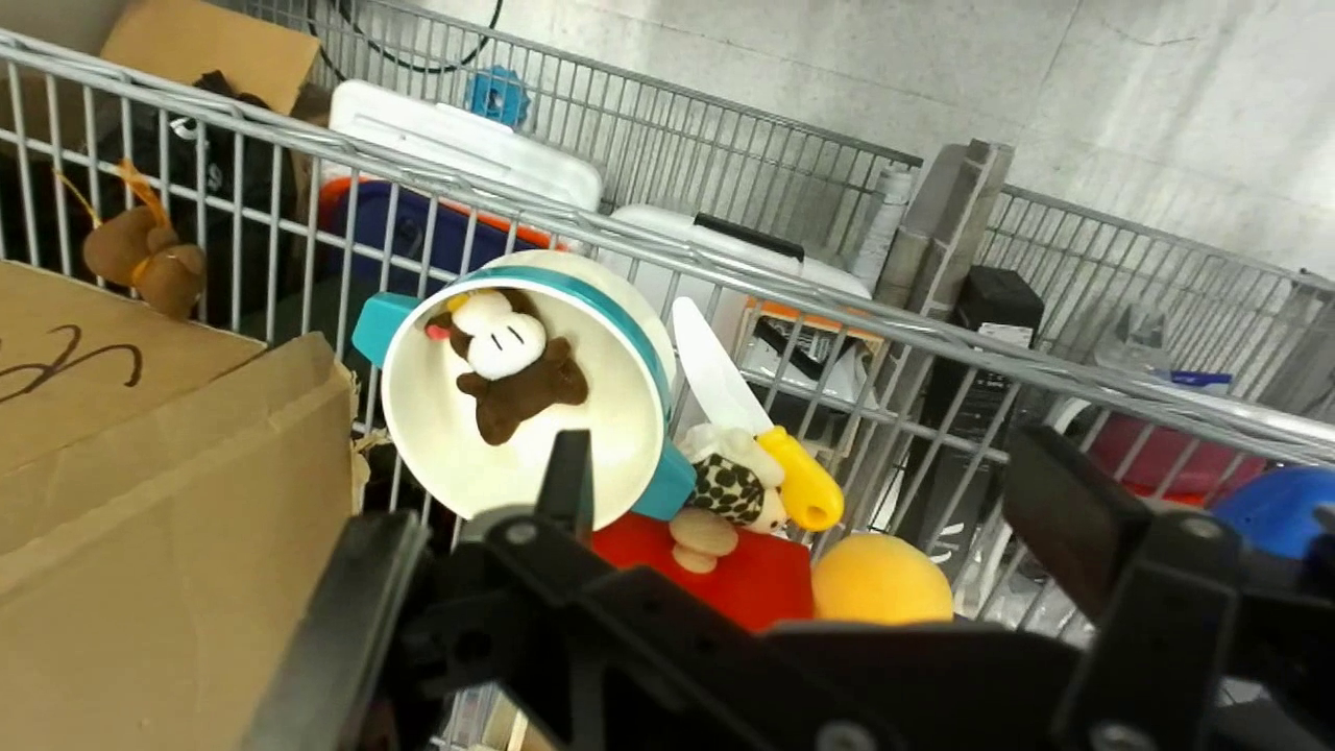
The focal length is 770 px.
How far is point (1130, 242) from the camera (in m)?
0.902
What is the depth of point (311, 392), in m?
0.390
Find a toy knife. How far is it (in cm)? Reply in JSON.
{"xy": [814, 497], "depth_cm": 36.6}
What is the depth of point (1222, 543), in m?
0.112
